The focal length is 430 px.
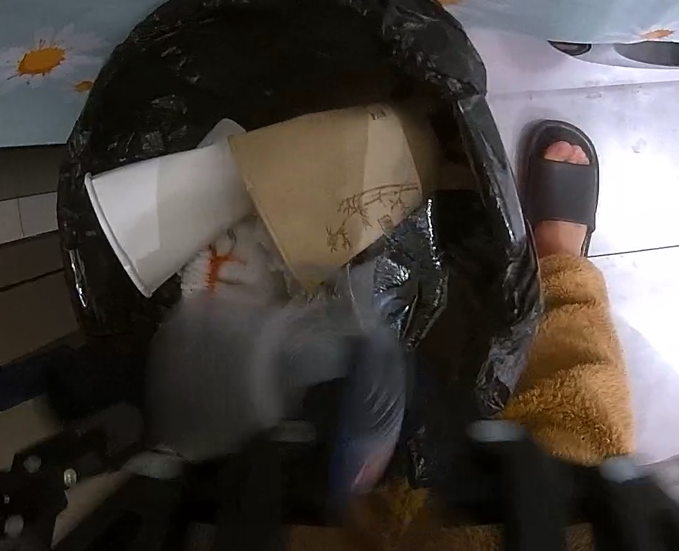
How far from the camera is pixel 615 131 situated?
0.505m

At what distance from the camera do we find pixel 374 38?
0.134 m

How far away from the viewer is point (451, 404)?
0.151m

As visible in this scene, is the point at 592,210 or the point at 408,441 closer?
the point at 408,441

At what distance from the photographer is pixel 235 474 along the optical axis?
0.073 m

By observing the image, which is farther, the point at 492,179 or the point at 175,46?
the point at 175,46

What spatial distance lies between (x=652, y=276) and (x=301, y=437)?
672 millimetres

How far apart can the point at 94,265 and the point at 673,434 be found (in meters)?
0.915

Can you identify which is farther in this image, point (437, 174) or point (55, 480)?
point (437, 174)

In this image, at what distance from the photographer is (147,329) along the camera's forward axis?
0.810 ft

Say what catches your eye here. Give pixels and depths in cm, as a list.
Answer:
- black bag (128,78): 18.0 cm
- white foam cup (163,210): 19.2 cm
- black sandal (559,183): 52.4 cm
- brown paper cup (337,187): 17.6 cm

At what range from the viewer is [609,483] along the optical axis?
62 millimetres

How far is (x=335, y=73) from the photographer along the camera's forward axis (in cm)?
19.1

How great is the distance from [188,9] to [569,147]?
1.772 ft

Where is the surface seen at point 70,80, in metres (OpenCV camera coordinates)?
(-0.148, -0.100, 0.178)

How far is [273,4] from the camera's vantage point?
0.449 feet

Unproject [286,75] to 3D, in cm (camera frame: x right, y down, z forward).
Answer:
(-2.9, -10.2, 20.2)

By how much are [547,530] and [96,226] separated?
0.824 feet
